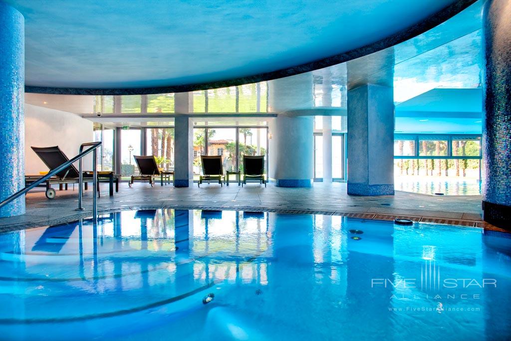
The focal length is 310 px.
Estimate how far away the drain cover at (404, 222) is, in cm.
441.0
